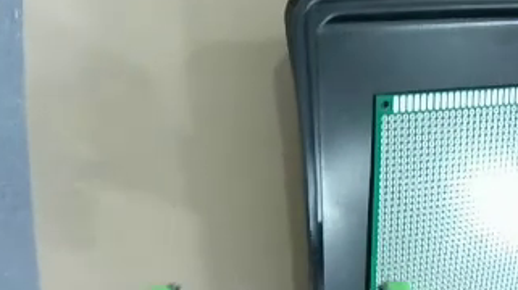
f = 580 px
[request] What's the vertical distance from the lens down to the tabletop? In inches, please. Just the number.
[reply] 6.8
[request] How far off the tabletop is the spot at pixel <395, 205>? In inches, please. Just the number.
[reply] 0.0
